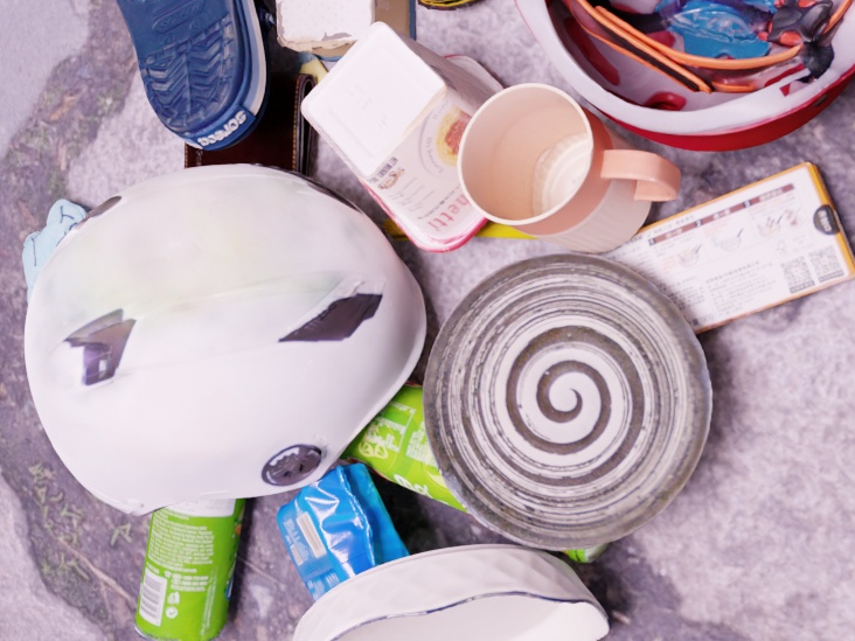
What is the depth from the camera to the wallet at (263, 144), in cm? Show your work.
Edges: (186, 144), (317, 144)
Actual size across the view ≈ 10.0 cm
Apparent size = 317 − 186 = 131 px
Focal length ≈ 1070 px
Depth = focal length × actual size / apparent size = 1070 × 10.0 / 131 = 81.7 cm
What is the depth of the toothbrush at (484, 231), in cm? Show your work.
Edges: (383, 230), (529, 234)
Actual size across the view ≈ 9.9 cm
Apparent size = √((529 − 383)² + (234 − 230)²) = 146 px
Depth = focal length × actual size / apparent size = 1070 × 9.9 / 146 = 72.6 cm
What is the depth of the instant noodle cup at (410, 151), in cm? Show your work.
Edges: (326, 75), (484, 224)
Actual size across the view ≈ 13.9 cm
Apparent size = √((484 − 326)² + (224 − 75)²) = 217 px
Depth = focal length × actual size / apparent size = 1070 × 13.9 / 217 = 68.5 cm
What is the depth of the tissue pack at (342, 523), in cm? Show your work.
Edges: (333, 467), (380, 564)
Actual size across the view ≈ 7.5 cm
Apparent size = √((380 − 333)² + (564 − 467)²) = 108 px
Depth = focal length × actual size / apparent size = 1070 × 7.5 / 108 = 74.3 cm
